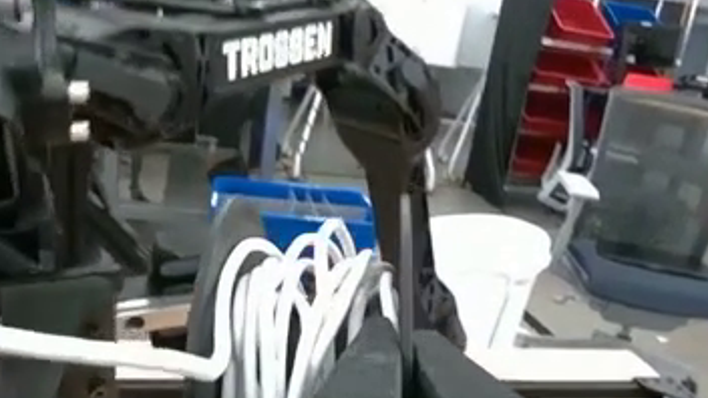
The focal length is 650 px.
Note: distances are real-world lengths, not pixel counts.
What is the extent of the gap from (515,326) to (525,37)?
3.17 m

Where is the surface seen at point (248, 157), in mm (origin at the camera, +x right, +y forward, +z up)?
(-509, 3144, 194)

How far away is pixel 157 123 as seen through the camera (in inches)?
11.90

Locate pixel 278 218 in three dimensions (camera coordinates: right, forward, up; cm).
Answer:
(-23.6, 202.5, -6.2)

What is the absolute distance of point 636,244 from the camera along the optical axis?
2.38 metres

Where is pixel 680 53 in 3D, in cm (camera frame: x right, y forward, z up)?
(222.0, 451.3, 98.5)

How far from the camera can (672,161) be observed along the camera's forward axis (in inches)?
95.72

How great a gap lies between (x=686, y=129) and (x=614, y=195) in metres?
0.37

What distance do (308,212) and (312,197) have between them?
181 mm

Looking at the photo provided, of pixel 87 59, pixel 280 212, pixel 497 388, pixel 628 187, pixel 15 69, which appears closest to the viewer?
pixel 497 388

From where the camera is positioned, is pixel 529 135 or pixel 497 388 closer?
pixel 497 388

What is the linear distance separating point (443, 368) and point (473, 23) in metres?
5.19

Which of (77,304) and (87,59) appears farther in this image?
(87,59)

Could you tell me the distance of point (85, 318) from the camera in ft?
0.60

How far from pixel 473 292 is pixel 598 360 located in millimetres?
903

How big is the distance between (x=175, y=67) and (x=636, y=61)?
4760 mm

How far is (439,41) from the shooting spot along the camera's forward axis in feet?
16.34

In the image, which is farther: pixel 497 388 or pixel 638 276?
pixel 638 276

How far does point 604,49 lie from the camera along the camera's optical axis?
14.995 ft

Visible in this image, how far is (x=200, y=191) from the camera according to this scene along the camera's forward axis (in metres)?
3.00

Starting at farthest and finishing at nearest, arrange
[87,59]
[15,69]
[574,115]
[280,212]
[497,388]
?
[574,115]
[280,212]
[87,59]
[15,69]
[497,388]

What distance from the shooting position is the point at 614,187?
2421 mm

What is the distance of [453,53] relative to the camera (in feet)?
16.49
